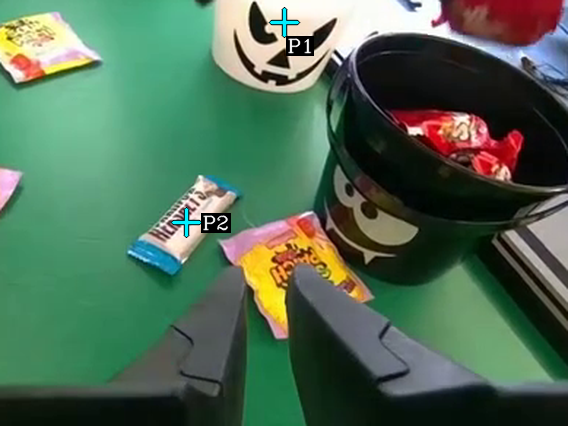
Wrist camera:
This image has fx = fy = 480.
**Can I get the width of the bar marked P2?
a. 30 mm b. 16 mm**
a.

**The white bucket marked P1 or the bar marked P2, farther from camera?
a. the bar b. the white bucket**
b.

